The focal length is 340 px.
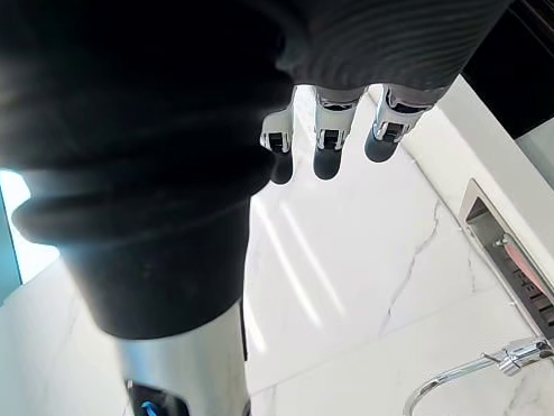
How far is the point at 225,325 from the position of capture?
5.9cm

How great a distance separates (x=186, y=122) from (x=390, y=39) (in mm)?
53

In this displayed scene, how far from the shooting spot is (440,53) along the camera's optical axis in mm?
75

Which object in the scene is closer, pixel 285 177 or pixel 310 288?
pixel 285 177

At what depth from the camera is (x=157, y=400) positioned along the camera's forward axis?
0.060 m

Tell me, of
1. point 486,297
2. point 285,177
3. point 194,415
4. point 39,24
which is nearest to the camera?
point 39,24

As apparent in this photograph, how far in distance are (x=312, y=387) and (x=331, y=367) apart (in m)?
0.048

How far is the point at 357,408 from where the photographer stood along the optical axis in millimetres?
537

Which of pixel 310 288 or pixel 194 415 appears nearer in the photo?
pixel 194 415

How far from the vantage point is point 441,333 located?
53.1cm

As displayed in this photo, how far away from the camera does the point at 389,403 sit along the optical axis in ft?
1.724

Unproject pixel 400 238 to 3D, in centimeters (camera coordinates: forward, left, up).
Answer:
(58.0, -20.6, -5.2)

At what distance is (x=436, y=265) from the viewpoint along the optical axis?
1.819 feet

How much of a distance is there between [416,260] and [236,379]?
1.817 feet

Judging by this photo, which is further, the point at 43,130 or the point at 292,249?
the point at 292,249

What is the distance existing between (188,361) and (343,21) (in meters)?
0.068

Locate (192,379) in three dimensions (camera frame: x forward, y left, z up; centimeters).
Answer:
(6.0, 1.5, -3.2)

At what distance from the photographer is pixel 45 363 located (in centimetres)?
74.4

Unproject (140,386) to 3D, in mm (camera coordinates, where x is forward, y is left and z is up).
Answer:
(58, 25, -32)

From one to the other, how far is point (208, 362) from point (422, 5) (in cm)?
7.2

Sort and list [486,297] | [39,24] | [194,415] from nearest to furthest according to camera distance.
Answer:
1. [39,24]
2. [194,415]
3. [486,297]

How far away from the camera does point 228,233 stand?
5.2 cm

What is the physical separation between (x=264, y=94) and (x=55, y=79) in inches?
1.13
